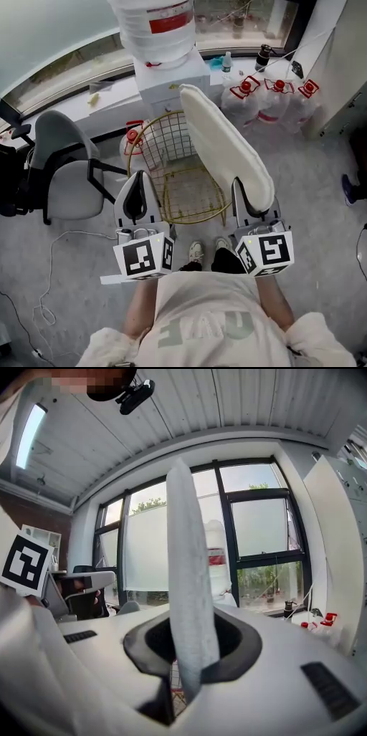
Prompt: Estimate how far the surface at <162, 579> lies from the surface at <241, 492> in the physical scene. I need it in m. Format: JSON
Response: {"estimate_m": 1.5}

Prompt: What's the distance from my viewpoint to the surface at <241, 492>? I need it in m. Format: JSON
Response: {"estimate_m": 1.1}

Prompt: distance from camera to the surface at <132, 501>? I need it in m. Format: JSON
Response: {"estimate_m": 1.8}

